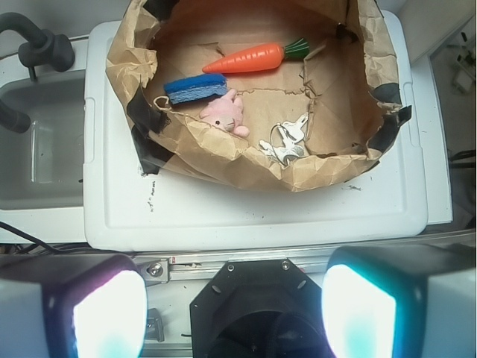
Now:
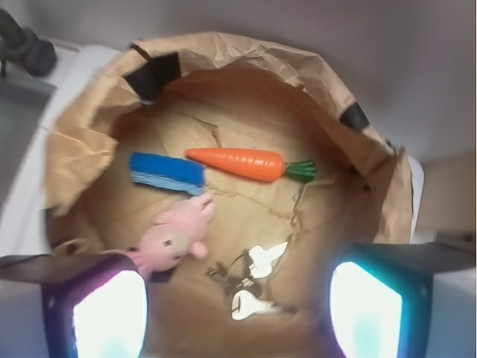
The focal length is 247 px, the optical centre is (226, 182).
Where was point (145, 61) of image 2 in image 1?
out of view
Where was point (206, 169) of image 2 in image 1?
[223, 76]
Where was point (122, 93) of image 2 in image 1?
[146, 19]
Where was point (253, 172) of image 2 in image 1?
[260, 65]
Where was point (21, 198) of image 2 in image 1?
[90, 155]
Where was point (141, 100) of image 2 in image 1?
[159, 22]
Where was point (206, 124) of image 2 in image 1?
[209, 45]
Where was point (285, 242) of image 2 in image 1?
[306, 112]
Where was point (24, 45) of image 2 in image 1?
[47, 41]
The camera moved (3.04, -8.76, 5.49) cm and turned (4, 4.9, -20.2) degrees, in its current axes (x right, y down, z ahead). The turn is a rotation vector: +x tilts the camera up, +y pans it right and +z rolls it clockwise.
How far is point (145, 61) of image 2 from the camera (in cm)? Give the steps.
In image 1: out of view, so can't triangulate
Estimated depth ≈ 15.3 cm
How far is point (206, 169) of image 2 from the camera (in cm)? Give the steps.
In image 1: (223, 76)
Lens distortion: small
Corrected for the turn = (223, 76) rotated by (-4, -4.9, 20.2) degrees = (235, 97)
Disparity in y = 97 − 169 = -72 px
Pixels from centre = 97 − 182 = -85 px
Depth = (focal length × move down − pixels from centre × move ahead) / disparity = (247 × (-8.76) − (-85) × 5.49) / (-72) = (-2163.72 − (-466.65)) / (-72) = -1697.07 / (-72) = 23.6 cm
